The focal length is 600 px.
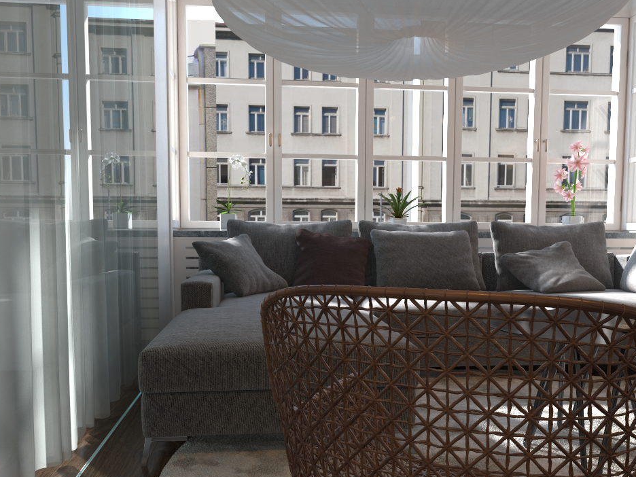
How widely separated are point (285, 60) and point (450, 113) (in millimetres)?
2482

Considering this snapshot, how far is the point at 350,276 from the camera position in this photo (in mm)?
3667

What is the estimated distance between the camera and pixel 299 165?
6011 centimetres

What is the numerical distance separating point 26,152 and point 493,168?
5363 centimetres

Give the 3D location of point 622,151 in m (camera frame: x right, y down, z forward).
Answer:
(2.41, -0.68, 4.78)

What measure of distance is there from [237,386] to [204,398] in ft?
0.39

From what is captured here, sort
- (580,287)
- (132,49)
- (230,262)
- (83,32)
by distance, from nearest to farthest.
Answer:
(83,32)
(132,49)
(230,262)
(580,287)

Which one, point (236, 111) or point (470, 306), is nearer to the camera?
point (470, 306)

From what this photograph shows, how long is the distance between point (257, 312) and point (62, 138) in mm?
1124

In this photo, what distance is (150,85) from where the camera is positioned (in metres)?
3.37

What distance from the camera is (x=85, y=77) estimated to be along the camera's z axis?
6.94ft

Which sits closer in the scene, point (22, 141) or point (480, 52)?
point (22, 141)

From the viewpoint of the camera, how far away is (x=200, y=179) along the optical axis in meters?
60.9

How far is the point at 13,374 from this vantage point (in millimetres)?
1440

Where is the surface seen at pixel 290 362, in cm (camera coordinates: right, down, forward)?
(-5, 21, 100)

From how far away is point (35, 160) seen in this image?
5.35ft

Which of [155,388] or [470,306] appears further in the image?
[470,306]

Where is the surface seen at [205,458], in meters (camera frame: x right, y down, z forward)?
(-0.39, 0.77, 2.06)

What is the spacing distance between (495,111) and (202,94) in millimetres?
28013

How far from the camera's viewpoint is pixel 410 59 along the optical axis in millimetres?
2381

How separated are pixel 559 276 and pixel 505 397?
3111 mm

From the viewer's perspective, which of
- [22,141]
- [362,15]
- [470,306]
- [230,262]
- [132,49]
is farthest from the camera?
[230,262]

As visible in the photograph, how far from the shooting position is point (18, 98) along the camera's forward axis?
60.0 inches
